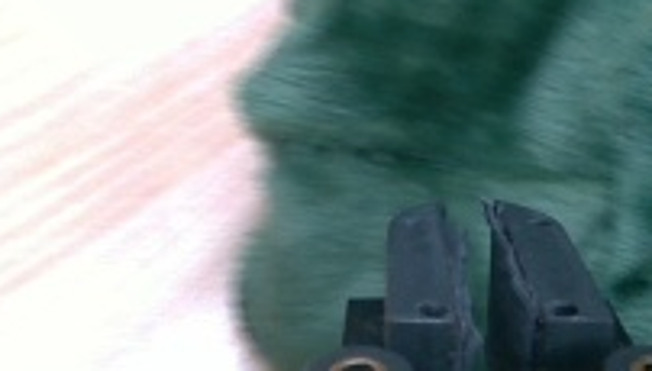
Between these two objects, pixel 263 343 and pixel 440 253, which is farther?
pixel 263 343

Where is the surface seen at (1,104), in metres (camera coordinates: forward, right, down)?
(0.171, -0.074, -0.018)

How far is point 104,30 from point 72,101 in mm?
22

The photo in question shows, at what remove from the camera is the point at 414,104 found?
12.3cm

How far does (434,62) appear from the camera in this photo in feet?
0.414

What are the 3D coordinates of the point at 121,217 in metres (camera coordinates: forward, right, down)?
(0.159, -0.045, 0.007)

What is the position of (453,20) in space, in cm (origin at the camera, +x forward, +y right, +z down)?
(12.8, 2.3, -3.0)

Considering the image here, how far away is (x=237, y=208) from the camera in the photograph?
0.532 ft

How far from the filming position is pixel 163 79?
0.178 metres

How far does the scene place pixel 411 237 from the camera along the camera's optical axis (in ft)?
0.291

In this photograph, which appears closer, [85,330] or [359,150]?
[359,150]

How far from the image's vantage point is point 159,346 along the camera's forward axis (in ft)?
0.477

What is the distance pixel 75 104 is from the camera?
0.173 metres

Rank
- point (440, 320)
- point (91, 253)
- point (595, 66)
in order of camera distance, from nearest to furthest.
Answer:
point (440, 320)
point (595, 66)
point (91, 253)

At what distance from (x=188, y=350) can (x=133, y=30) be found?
3.35 inches

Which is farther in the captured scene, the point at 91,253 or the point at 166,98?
the point at 166,98

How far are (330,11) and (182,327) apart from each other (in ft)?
0.235

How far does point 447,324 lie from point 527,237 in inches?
0.88

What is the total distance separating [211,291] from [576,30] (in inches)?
3.62

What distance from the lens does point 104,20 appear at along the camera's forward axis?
186mm

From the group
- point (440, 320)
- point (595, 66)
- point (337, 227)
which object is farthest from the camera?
point (595, 66)

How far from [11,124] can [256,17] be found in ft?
0.214

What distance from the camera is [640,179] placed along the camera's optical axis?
0.114m
